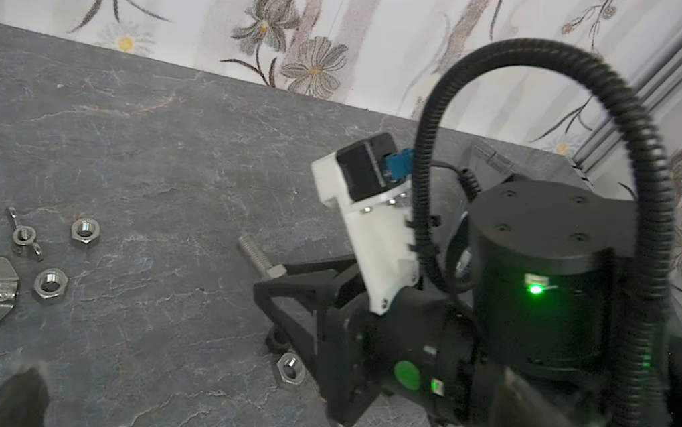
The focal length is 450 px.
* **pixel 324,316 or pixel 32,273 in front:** pixel 324,316
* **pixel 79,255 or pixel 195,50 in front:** pixel 79,255
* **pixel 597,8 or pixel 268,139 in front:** pixel 268,139
